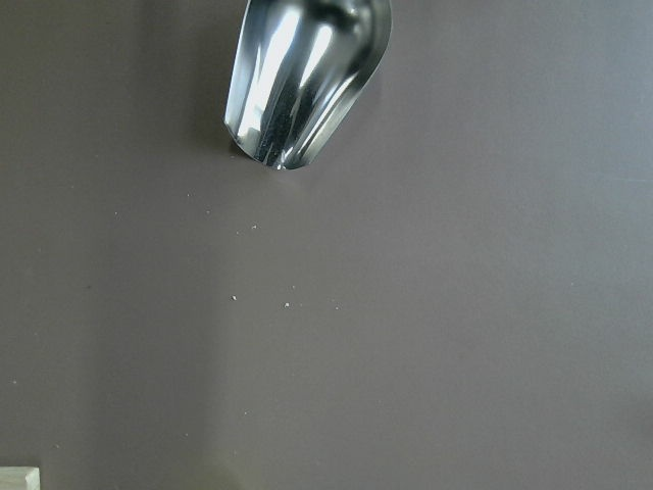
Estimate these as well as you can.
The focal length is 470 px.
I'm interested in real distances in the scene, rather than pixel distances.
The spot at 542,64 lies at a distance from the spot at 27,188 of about 39.4 centimeters.
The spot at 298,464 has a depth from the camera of 35.6 centimeters.
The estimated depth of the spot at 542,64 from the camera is 35.9 centimeters.
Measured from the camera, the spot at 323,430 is 35.6 centimeters away.
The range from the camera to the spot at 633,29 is 36.3 centimeters.
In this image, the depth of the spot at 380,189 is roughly 35.5 centimeters.
